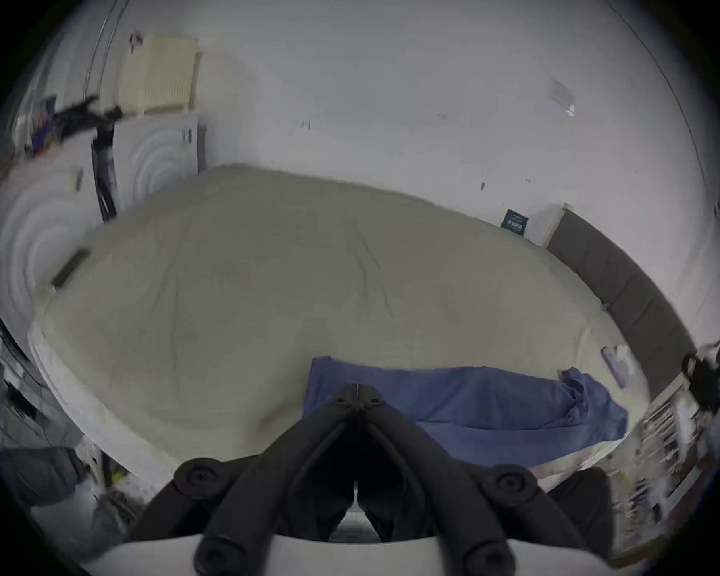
Judging by eye, pixel [339, 336] is 303 mm from the camera.
The camera depth at pixel [473, 335] is 364 mm.
The range from the camera to pixel [400, 346] is 312 mm.
The distance from the camera to pixel [293, 209] is 603 mm.
Along the camera's viewing axis, pixel [414, 443] is 63 mm out.
